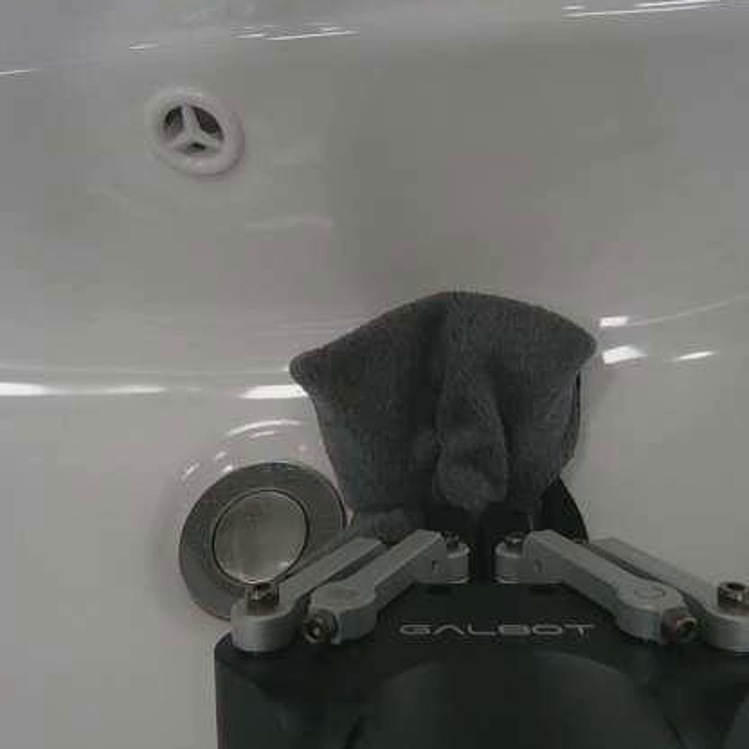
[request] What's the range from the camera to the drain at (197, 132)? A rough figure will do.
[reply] 21 cm.
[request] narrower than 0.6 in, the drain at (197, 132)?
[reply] No.
